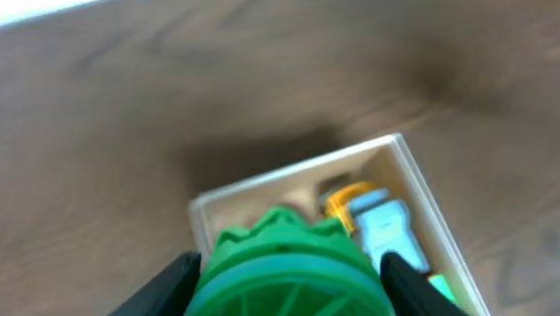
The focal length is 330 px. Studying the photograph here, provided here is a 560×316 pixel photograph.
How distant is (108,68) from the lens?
39.3 cm

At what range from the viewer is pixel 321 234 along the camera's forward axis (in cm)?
8.0

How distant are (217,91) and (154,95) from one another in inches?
2.93

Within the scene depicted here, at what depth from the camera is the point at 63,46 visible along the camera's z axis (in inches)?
15.59

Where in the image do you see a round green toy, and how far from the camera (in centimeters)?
(282,266), 7.0 centimeters

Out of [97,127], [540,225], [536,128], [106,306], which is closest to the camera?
[106,306]

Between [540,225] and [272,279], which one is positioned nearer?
[272,279]

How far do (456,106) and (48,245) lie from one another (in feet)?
1.663

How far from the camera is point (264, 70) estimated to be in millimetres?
420

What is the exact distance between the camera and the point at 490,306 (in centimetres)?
35.2

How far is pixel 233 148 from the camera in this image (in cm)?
37.8

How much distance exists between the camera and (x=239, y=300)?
0.070 meters

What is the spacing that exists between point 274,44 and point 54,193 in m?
0.310

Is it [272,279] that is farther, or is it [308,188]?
[308,188]

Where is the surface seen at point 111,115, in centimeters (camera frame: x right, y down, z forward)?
(-19.3, -4.8, 37.3)

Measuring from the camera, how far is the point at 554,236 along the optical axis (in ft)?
1.277

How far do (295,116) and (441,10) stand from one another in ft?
1.016

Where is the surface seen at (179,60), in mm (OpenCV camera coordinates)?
(-126, -122, 409)
